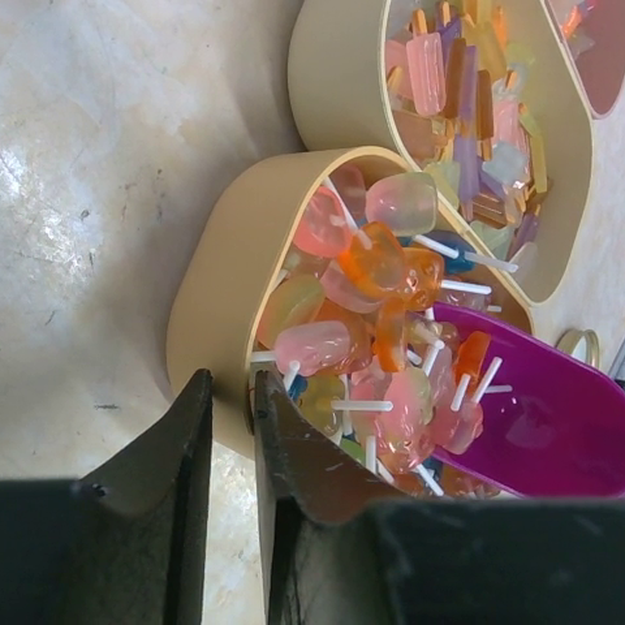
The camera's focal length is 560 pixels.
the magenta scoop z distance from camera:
22 centimeters
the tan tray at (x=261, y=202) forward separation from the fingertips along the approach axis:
4 centimeters
